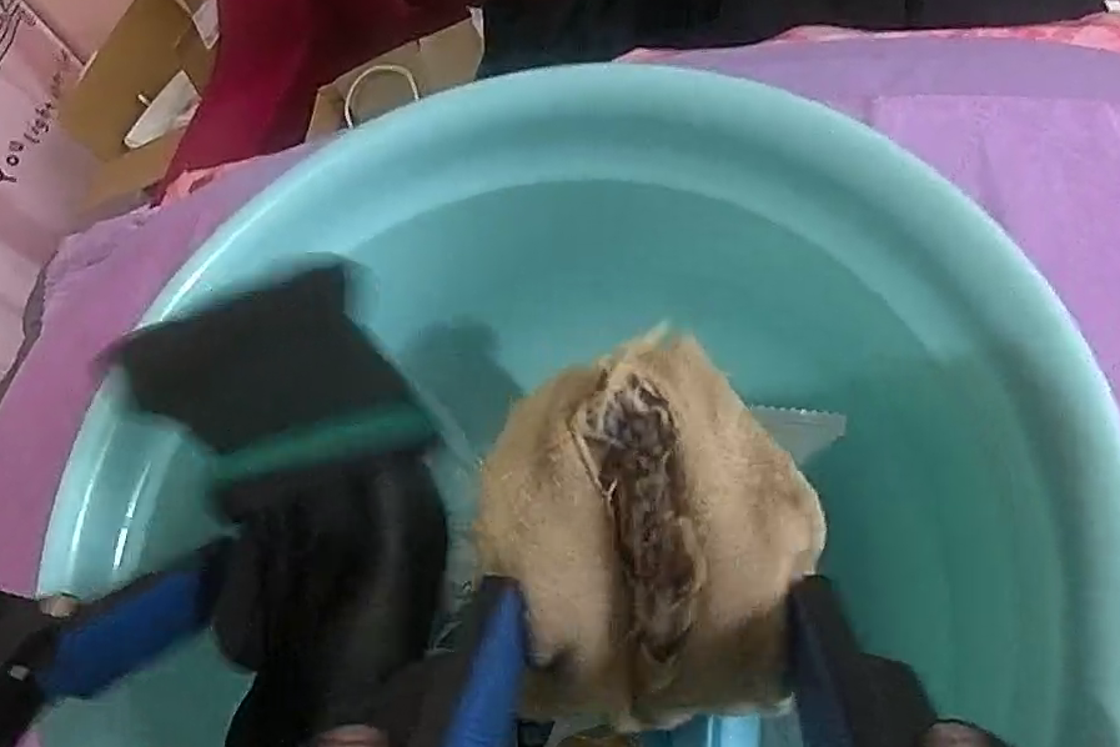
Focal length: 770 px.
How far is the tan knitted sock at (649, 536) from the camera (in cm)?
12.9
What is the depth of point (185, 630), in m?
0.146
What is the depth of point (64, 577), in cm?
16.5
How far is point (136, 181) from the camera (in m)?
0.806
